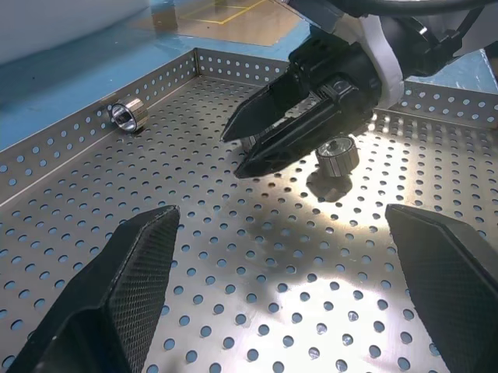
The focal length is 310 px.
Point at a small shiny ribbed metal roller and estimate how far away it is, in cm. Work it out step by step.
Location: (338, 157)
Edges: (319, 163), (357, 150)
Apparent size = √((357 - 319)² + (163 - 150)²) = 40 px
Physical size ≈ 3.4 cm
Distance from the camera = focal length · physical size / apparent size = 310 · 3.4 / 40 = 26.4 cm
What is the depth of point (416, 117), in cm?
34.8
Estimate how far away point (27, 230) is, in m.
0.235
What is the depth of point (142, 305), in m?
0.073
